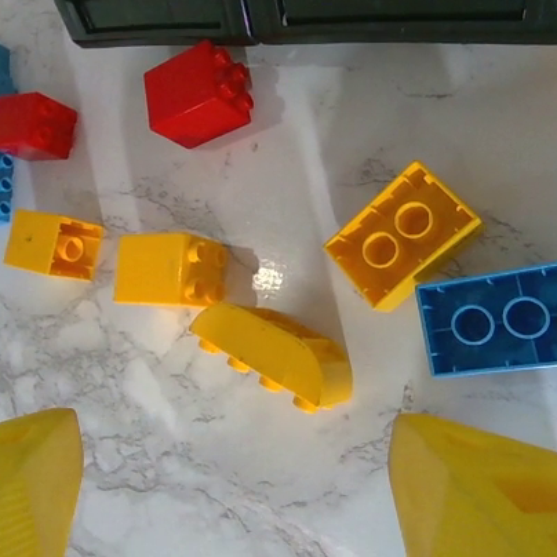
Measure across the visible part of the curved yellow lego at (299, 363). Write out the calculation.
True size ≈ 6.6 cm
Opposite edges: (207, 308), (351, 394)
Size in the image = √((351 - 207)² + (394 - 308)²) = 168 px
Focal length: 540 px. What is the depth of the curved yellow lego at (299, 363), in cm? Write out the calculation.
Depth = focal length · true size / size in the image = 540 · 6.6 / 168 = 21.2 cm
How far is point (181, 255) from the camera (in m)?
0.234
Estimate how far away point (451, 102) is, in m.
0.216
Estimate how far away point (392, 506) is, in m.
0.200
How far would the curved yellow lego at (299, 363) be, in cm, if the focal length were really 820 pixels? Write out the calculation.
Depth = focal length · true size / size in the image = 820 · 6.6 / 168 = 32.2 cm
